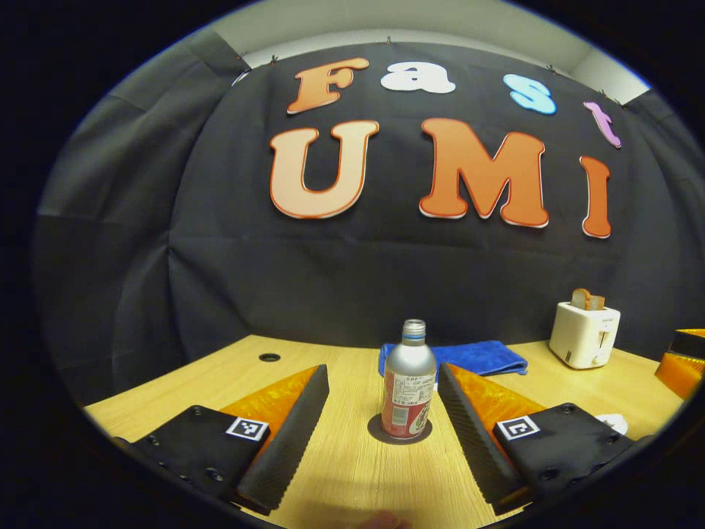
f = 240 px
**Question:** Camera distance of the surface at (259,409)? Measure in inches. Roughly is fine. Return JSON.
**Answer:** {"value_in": 3}

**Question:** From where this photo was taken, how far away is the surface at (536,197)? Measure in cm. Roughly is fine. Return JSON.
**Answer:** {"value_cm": 45}

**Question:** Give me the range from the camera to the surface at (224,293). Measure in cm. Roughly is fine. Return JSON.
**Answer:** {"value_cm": 61}

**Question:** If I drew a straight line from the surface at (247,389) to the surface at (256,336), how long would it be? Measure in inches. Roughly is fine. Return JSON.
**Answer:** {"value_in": 11}

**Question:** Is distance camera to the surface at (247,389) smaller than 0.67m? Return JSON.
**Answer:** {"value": true}

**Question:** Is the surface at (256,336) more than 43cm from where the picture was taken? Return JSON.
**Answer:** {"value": true}

